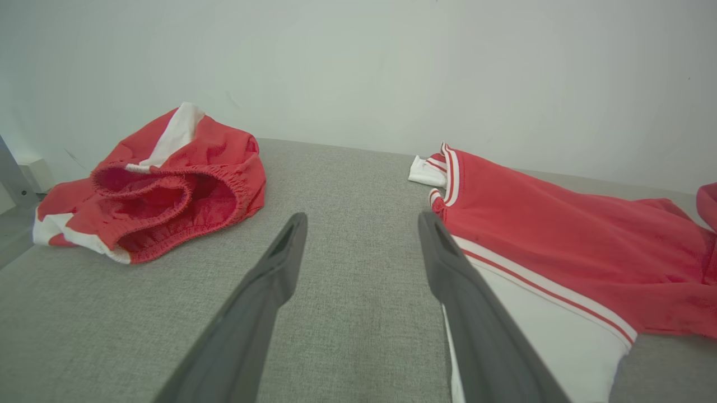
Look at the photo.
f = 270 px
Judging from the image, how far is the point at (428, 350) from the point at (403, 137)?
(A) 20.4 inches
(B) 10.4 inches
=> A
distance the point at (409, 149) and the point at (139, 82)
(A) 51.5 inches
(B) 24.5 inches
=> B
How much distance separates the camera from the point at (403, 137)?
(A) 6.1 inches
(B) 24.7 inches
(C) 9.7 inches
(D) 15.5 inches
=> B
